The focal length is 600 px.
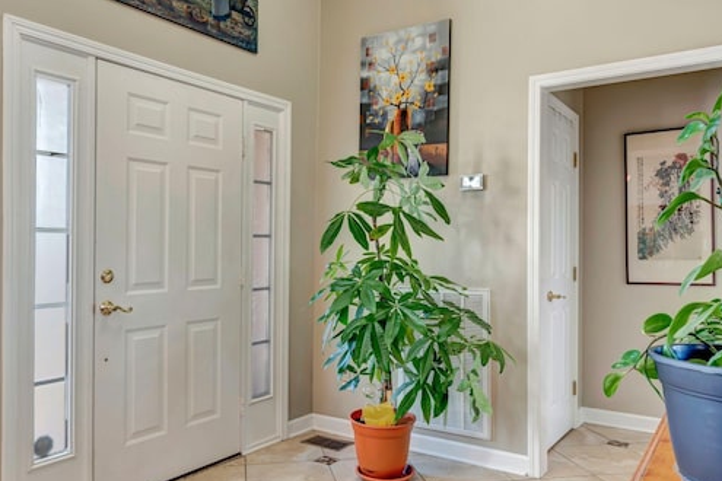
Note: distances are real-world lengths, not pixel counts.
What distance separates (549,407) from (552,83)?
1.85 meters

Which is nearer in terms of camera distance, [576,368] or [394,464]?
[394,464]

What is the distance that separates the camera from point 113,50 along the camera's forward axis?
8.94 feet

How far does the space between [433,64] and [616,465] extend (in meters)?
2.47

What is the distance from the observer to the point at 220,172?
10.7 feet

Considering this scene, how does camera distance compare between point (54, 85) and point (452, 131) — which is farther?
point (452, 131)

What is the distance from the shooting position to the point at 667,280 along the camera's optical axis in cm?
392

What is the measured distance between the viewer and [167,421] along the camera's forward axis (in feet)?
9.72

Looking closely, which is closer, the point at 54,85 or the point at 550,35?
the point at 54,85

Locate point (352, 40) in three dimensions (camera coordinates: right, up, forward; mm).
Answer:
(-55, 1263, 3843)

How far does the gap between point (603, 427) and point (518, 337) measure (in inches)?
53.9

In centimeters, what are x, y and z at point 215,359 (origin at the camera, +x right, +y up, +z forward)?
(-79, -65, 323)

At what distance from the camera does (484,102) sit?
3.35 metres

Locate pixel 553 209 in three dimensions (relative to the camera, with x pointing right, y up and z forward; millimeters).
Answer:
(1142, 184, 3587)

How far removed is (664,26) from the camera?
2842 mm

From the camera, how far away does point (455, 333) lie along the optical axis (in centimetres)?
295

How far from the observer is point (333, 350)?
3824 mm

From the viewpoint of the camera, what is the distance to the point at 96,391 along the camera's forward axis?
2661mm

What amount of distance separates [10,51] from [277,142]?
1575 mm

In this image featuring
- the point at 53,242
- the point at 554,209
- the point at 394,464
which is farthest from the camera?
the point at 554,209

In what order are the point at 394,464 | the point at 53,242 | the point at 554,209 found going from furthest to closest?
the point at 554,209
the point at 394,464
the point at 53,242

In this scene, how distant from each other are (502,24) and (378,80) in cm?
79

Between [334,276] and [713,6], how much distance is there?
2.18 metres
